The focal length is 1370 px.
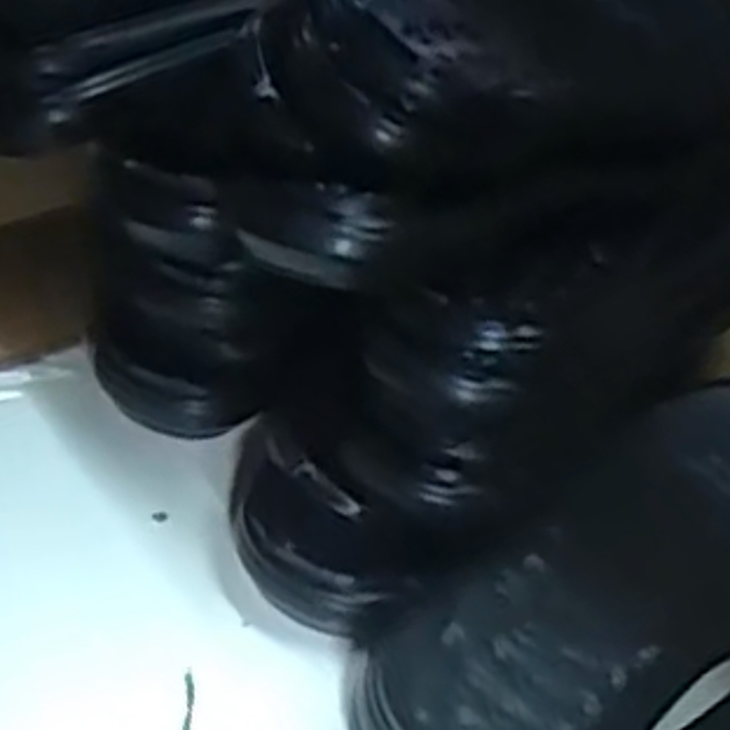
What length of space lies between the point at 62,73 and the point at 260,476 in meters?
0.197

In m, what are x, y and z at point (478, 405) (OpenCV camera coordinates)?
(0.041, 0.015, 0.507)

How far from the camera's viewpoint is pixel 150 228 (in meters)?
0.545

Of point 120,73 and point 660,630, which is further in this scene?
point 120,73

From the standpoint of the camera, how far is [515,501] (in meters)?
0.542

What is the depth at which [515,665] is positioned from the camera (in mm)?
505

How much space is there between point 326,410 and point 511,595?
3.91 inches

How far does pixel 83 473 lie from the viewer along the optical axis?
595mm

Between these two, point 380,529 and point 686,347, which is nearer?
point 380,529

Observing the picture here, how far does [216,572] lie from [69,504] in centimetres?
7.0

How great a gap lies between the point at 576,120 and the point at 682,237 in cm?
8.5

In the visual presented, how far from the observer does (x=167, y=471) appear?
1.968 ft

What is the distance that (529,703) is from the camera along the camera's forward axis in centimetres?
49.9

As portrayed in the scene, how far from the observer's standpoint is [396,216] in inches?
18.61

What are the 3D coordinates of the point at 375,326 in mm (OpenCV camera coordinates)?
(4, -15, 528)

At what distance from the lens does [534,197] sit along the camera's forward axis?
0.528m

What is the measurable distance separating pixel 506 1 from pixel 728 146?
13.2 cm

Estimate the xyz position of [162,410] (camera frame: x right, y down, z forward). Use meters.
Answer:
(-0.089, 0.020, 0.599)

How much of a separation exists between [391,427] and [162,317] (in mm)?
127

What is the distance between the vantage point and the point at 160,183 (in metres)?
0.526
